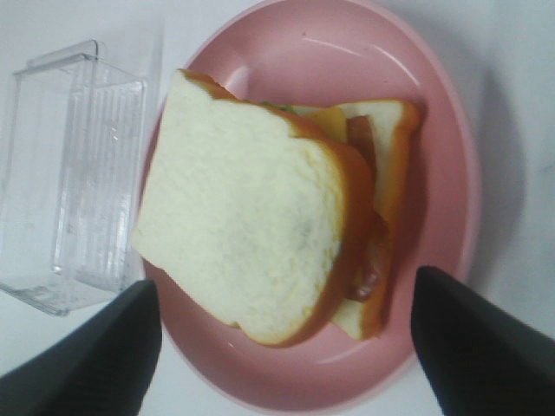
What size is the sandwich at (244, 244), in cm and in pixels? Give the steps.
Actual size ≈ 10.0 cm
Opposite edges: (214, 316), (299, 116)
Size in pixels = √((299 - 214)² + (316 - 116)²) = 217 px
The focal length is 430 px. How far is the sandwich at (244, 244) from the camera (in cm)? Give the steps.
Depth = focal length × actual size / size in pixels = 430 × 10.0 / 217 = 19.8 cm
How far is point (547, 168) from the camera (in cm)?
17.1
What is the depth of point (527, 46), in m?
0.177
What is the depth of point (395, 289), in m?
0.197
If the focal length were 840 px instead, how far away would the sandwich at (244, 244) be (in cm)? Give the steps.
Depth = focal length × actual size / size in pixels = 840 × 10.0 / 217 = 38.7 cm
